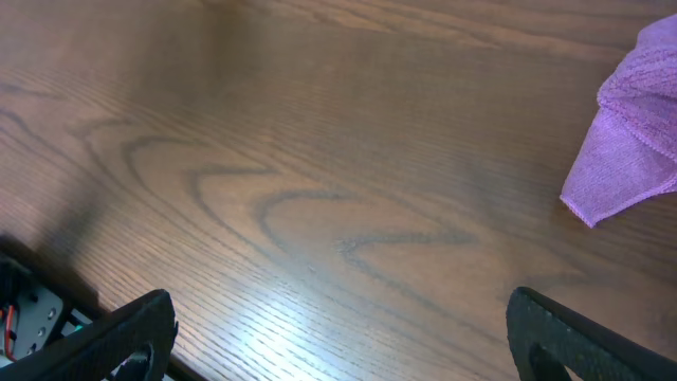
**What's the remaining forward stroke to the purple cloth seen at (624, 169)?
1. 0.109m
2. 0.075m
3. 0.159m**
3

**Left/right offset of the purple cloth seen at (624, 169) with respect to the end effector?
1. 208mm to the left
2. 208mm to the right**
2

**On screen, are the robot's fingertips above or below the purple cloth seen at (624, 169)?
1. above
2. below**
2

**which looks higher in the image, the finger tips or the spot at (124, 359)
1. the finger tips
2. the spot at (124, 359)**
1

